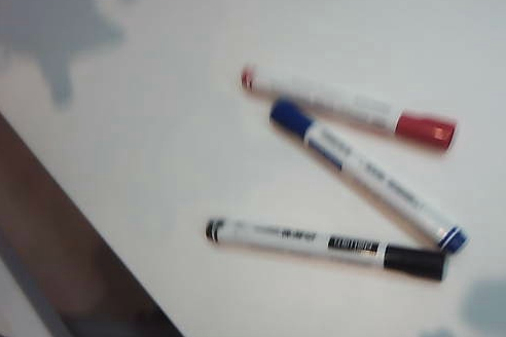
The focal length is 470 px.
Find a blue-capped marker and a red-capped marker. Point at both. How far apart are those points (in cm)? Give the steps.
Blue-capped marker: at (316, 136), depth ≈ 28.8 cm
Red-capped marker: at (428, 128), depth ≈ 26.9 cm
Offset in the image plane ≈ 6.3 cm
Depth offset = 28.8 − 26.9 = 1.9 cm
Straight-line distance = √(offset in the image plane² + depth offset²) = √(6.3² + 1.9²) = 6.6 cm
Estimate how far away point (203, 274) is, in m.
0.300
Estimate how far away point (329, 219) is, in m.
0.286
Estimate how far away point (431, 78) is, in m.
0.292
